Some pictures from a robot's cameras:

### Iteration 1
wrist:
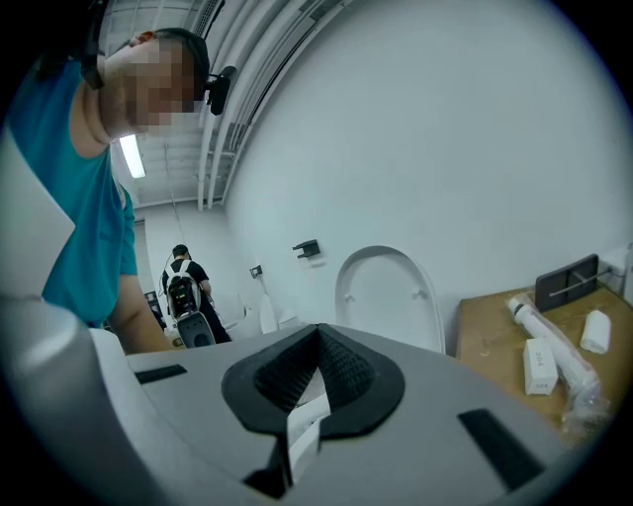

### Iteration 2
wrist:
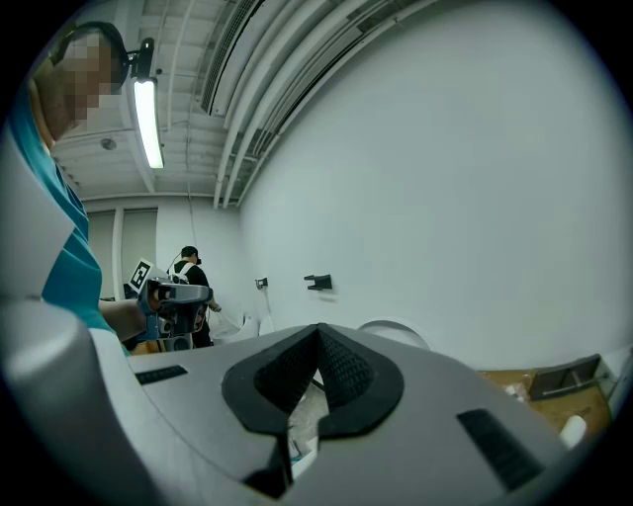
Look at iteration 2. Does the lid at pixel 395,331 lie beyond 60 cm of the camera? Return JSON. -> {"estimate": false}
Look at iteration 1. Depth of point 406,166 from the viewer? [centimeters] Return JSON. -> {"estimate_cm": 52.3}
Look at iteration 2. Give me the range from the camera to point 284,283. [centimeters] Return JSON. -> {"estimate_cm": 142.2}
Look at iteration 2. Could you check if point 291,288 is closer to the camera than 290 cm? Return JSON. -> {"estimate": true}
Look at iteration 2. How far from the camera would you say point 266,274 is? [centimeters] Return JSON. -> {"estimate_cm": 174.8}
